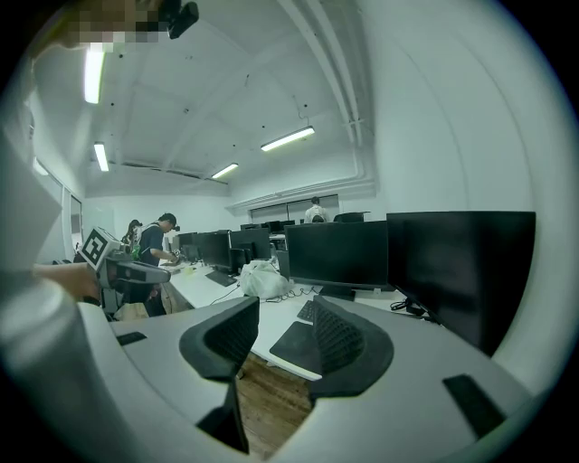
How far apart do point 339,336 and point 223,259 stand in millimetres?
1314

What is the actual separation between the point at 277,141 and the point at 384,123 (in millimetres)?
1882

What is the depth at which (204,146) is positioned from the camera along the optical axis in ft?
9.634

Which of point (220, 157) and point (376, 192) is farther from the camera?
point (220, 157)

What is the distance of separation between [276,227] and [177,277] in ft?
10.985

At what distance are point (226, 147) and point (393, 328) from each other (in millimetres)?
4243

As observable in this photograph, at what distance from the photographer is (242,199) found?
4.872 m

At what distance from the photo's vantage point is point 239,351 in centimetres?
6.5

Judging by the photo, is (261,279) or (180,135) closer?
(261,279)

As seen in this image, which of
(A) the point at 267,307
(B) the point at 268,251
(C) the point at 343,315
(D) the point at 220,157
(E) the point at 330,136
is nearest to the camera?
(C) the point at 343,315

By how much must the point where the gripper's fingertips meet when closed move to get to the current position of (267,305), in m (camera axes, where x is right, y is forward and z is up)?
(-0.124, 0.644, -0.405)

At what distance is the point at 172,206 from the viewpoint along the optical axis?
3.461m

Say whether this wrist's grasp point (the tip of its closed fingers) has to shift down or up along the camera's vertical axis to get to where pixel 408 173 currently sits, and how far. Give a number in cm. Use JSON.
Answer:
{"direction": "up", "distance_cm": 54.3}

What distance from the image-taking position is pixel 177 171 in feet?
11.542

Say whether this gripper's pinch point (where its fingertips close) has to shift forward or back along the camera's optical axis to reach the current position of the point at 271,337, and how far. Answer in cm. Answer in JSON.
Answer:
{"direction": "forward", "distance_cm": 39.2}

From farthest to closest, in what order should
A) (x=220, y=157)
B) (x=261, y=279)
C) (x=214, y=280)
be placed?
1. (x=220, y=157)
2. (x=214, y=280)
3. (x=261, y=279)

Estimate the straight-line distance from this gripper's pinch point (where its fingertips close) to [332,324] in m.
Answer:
0.048

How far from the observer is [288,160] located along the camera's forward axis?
3705mm

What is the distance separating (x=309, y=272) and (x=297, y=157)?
3585 millimetres

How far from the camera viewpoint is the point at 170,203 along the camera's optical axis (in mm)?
3418

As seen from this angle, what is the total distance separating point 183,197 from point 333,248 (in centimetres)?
494.8

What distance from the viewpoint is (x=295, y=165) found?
11.851 ft

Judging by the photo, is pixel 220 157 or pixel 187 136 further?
pixel 220 157

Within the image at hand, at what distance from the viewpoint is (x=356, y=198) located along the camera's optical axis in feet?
10.690

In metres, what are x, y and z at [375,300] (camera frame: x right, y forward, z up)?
(0.471, 0.621, -0.391)

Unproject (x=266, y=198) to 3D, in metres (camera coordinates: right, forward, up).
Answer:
(-0.734, 4.289, 0.978)

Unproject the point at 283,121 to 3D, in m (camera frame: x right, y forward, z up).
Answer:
(-0.122, 2.497, 2.311)
